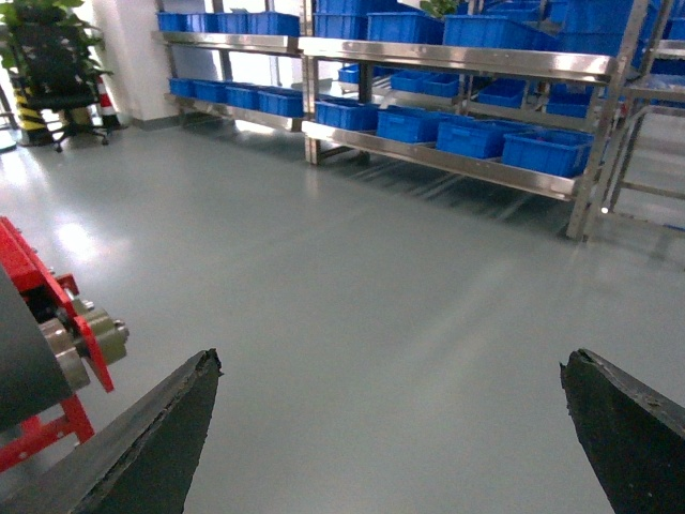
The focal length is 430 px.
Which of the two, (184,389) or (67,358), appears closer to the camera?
(184,389)

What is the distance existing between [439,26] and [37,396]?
2598 millimetres

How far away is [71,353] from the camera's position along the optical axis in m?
0.446

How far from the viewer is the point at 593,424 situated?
0.289 ft

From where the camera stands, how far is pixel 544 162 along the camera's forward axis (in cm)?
212.6

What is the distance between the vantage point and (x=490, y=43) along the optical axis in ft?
6.861

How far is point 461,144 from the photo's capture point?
2.414 meters

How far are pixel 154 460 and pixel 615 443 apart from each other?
8.6 cm

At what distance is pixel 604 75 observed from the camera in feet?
5.906

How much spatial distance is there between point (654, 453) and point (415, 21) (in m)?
2.623

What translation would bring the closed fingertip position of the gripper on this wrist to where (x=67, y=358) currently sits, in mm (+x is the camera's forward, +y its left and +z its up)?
(341, 300, -71)

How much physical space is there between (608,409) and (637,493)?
15mm

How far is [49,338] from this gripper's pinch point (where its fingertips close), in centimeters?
47.0

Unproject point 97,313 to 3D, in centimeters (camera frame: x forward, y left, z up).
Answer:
(49.3, 28.9, -5.2)

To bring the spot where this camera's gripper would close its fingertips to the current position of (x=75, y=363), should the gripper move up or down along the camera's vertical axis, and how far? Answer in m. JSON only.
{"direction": "down", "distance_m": 0.077}

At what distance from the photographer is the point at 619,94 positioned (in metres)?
1.892

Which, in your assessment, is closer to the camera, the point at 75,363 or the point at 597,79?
the point at 75,363

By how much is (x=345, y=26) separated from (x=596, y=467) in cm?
298.7

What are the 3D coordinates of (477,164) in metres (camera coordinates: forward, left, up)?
(2.324, -0.699, 0.562)

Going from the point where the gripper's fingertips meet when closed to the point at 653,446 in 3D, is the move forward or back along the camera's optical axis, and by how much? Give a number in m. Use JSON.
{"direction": "back", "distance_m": 0.028}

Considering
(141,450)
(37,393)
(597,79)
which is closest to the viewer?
(141,450)

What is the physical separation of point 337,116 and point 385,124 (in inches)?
13.79

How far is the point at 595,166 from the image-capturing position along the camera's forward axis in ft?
6.796

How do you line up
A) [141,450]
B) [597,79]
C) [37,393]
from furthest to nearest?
[597,79], [37,393], [141,450]

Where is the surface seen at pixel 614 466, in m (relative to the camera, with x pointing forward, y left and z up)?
(0.084, -0.052, -0.039)

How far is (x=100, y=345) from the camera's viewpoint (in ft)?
1.510
